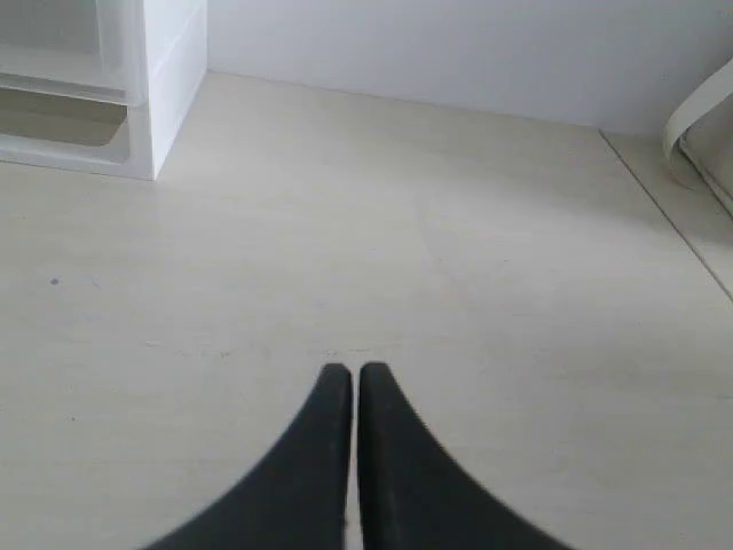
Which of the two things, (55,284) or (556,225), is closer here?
(55,284)

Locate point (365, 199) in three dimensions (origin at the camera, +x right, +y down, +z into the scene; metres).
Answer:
(0.001, -0.044, 0.474)

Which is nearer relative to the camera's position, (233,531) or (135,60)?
(233,531)

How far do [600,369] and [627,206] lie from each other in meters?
0.246

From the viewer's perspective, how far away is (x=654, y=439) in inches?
12.66

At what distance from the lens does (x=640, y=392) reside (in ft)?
1.148

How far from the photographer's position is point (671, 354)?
0.383m

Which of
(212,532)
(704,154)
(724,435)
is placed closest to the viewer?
(212,532)

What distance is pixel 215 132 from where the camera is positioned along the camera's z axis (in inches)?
20.61

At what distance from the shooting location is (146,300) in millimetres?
340

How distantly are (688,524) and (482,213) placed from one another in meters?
0.275

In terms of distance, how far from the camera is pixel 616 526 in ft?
0.901

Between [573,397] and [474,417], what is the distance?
6.8 centimetres

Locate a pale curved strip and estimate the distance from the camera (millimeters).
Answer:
(692, 111), 613 millimeters

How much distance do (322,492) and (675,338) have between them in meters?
0.396

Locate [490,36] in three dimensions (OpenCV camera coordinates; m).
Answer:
(0.139, -0.238, 0.626)

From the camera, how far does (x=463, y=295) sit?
1.299 feet

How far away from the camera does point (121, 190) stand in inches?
16.79
